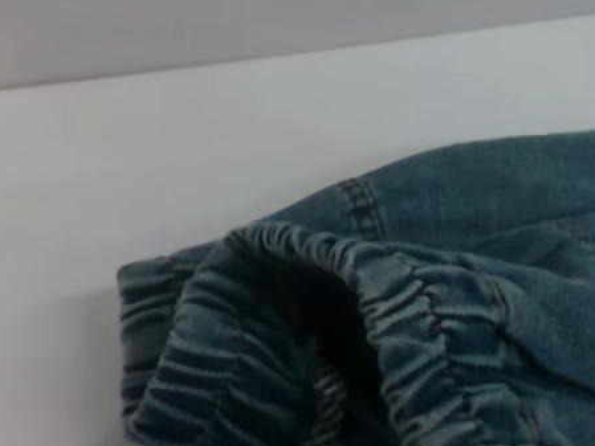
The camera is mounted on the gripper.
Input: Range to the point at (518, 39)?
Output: approx. 0.417 m
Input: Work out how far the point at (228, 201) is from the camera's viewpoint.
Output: approx. 0.344 m
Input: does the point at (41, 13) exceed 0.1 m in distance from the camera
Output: yep
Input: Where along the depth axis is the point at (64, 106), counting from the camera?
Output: approx. 0.369 m
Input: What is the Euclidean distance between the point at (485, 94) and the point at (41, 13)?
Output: approx. 0.208 m
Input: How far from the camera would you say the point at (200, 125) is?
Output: approx. 0.369 m
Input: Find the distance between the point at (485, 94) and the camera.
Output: approx. 0.393 m
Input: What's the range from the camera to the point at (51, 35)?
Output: approx. 0.355 m
